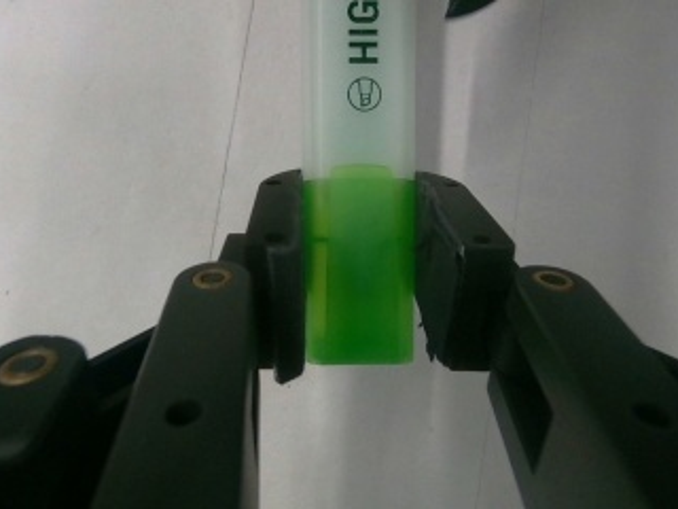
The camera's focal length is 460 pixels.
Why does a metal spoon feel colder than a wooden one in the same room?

Metal conducts heat away from your hand faster than wood does.

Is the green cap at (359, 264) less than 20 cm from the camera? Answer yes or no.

yes

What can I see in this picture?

A green highlighter, a black gripper, a whitish surface with faint lines, and part of a dark object at the top edge.

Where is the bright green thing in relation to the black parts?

Between the two black jaws

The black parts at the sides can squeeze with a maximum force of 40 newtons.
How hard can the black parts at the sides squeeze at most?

40 newtons

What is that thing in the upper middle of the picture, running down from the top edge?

It looks like a highlighter pen with a pale body and a green end.

